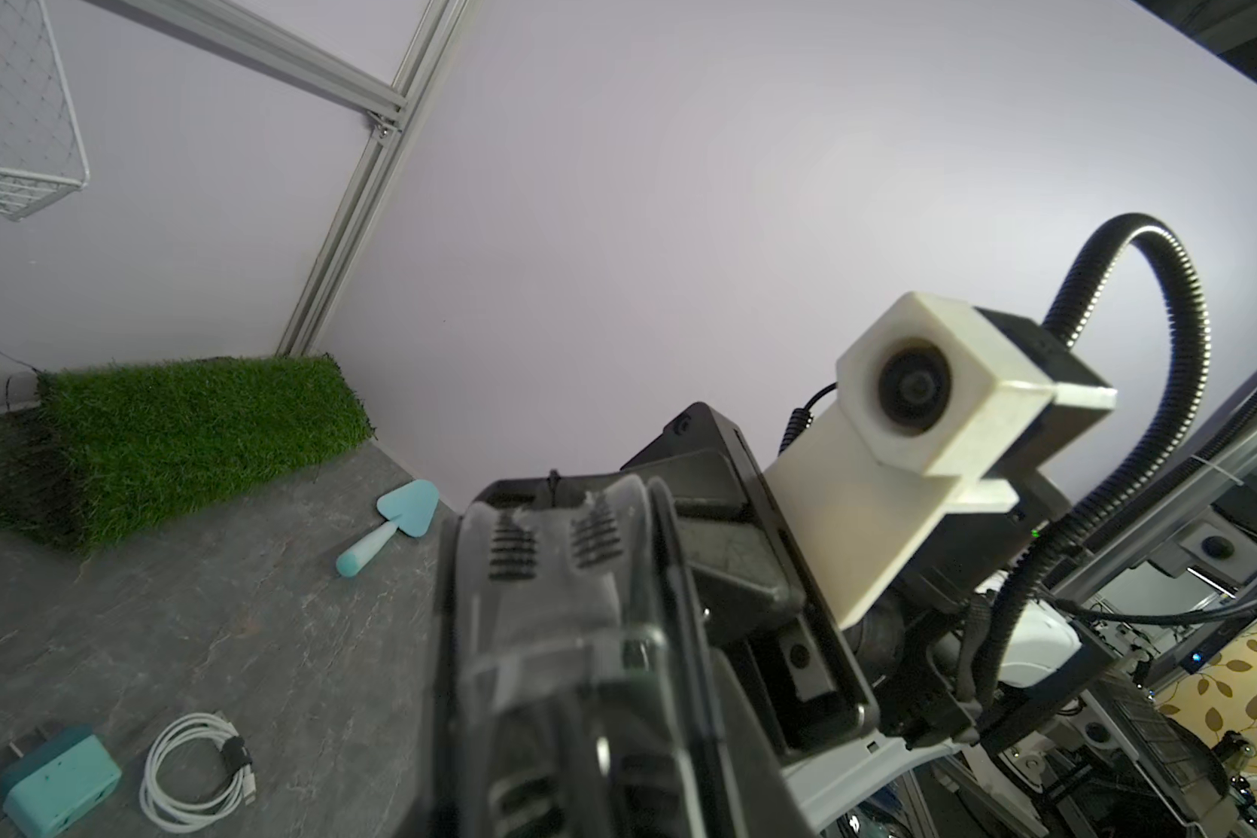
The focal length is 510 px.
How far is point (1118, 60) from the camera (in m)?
0.541
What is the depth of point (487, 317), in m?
0.748
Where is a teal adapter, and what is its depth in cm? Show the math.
Position in the image: (63, 775)
Endpoints: (33, 750), (82, 816)
Apparent span = √((82 - 33)² + (816 - 750)²) = 82 px
True span ≈ 4.9 cm
Depth = focal length × true span / apparent span = 510 × 4.9 / 82 = 30.5 cm
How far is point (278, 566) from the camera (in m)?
0.528
